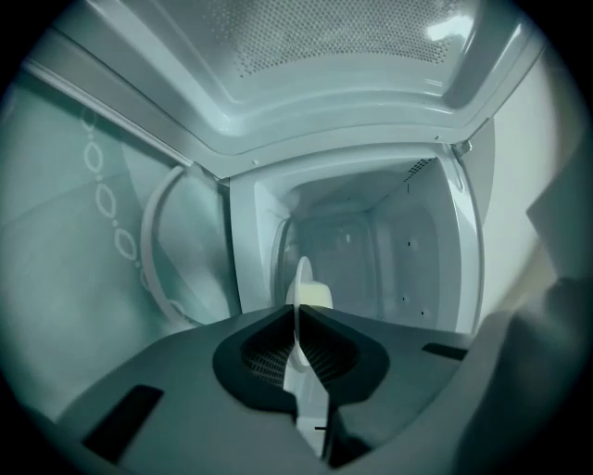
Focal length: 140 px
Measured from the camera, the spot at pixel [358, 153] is 10.1 cm away.
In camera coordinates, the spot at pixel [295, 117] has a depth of 7.1 cm.
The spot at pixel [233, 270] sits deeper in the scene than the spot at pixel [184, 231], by 5.0 cm.
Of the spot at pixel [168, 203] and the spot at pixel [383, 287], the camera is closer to the spot at pixel [168, 203].
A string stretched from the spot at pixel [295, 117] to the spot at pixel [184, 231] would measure 11.3 cm.
